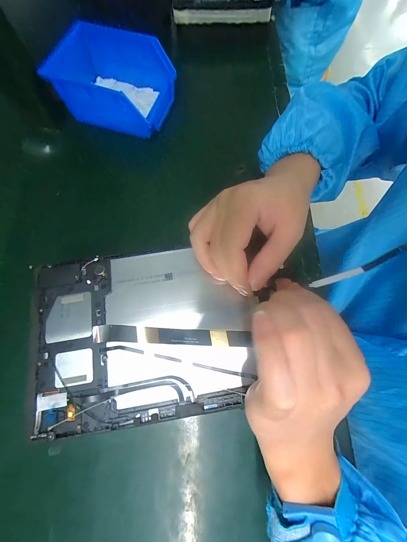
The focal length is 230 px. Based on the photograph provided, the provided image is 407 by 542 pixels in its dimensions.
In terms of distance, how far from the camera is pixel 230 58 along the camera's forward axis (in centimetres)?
41.6

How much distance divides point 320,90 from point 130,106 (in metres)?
0.218

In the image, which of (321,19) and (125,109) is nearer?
(125,109)

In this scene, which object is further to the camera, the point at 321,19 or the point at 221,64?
the point at 321,19

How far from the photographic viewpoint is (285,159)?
9.33 inches

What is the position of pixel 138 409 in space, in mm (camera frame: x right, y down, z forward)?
(-54, 115, 191)

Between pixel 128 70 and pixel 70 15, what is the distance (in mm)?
147

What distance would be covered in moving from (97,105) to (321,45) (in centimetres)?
71.4

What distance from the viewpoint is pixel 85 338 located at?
0.208 metres

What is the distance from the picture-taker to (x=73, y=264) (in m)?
0.224

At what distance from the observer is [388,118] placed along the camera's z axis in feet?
0.804

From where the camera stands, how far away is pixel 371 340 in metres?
0.219

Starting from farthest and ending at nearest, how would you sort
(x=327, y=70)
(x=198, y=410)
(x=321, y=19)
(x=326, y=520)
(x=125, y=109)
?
(x=327, y=70)
(x=321, y=19)
(x=125, y=109)
(x=198, y=410)
(x=326, y=520)

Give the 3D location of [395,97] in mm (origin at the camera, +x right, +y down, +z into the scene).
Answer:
(200, -182, 241)

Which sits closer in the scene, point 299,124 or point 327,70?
point 299,124

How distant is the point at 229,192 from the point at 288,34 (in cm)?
75.0

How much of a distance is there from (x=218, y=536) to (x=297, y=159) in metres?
0.359

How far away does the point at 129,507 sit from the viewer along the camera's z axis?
577 mm

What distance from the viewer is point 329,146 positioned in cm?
22.2

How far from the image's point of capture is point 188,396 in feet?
0.641

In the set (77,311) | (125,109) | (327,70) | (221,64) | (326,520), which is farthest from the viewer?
(327,70)

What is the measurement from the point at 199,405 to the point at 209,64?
552mm

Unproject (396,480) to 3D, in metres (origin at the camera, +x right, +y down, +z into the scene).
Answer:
(0.177, 0.193, 0.211)
